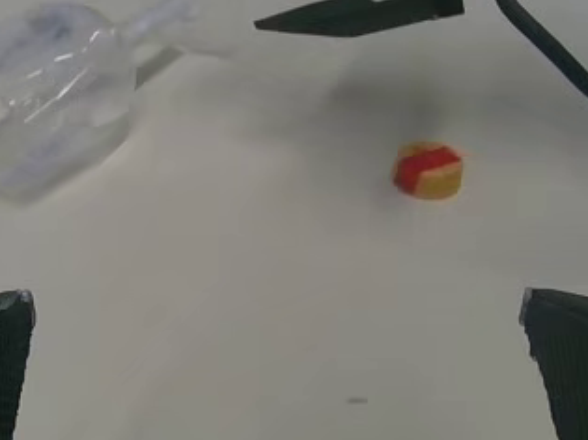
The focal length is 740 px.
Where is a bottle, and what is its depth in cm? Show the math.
Position in the image: (34, 101)
Edge pixels: (34, 9), (115, 148)
Apparent size = √((115 - 34)² + (148 - 9)²) = 161 px
Physical size ≈ 8.5 cm
Depth = focal length × physical size / apparent size = 740 × 8.5 / 161 = 39.1 cm
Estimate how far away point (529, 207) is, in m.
0.315
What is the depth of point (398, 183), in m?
0.330
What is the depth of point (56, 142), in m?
0.356
